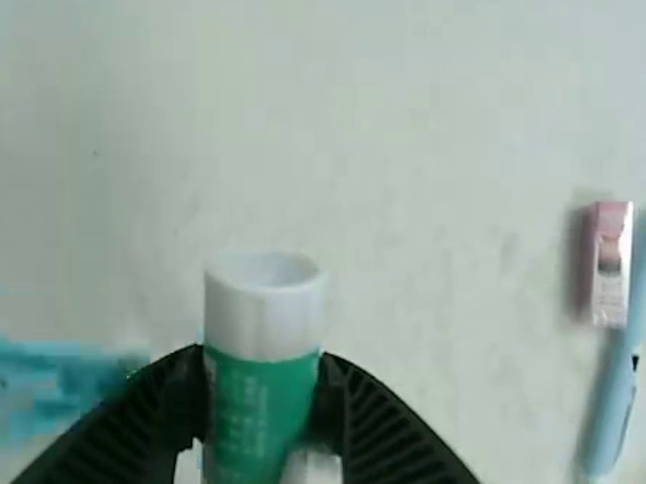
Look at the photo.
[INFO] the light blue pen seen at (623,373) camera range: 30.3 centimetres
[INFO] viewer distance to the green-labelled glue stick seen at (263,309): 11.7 centimetres
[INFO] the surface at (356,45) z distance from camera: 34.1 centimetres
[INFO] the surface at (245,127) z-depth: 33.4 centimetres
